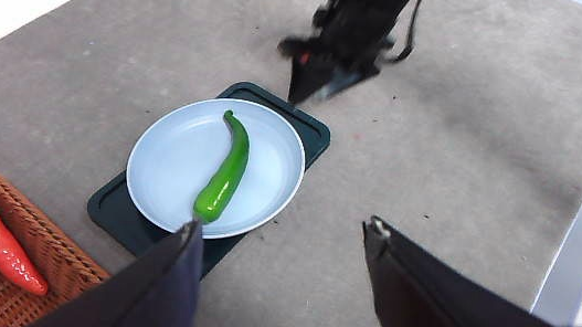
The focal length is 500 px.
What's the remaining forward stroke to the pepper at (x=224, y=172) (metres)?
0.399 m
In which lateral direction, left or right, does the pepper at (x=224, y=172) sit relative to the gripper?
left
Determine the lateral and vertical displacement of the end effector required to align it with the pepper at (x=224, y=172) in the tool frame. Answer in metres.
0.069 m to the left; 0.168 m down
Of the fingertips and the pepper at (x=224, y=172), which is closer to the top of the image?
the pepper at (x=224, y=172)
